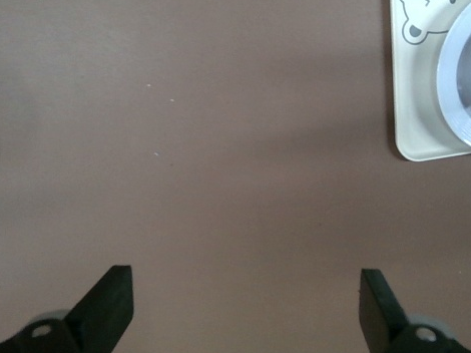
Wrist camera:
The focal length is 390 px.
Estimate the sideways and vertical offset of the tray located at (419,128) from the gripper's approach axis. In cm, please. 20.9 cm right, 5.1 cm up
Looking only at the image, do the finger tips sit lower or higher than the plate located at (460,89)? lower
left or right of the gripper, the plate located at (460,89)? right
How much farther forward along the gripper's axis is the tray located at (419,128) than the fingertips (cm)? 36.7 cm
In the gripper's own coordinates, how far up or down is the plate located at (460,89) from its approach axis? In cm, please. 10.3 cm up
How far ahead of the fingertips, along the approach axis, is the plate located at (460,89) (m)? 0.354 m
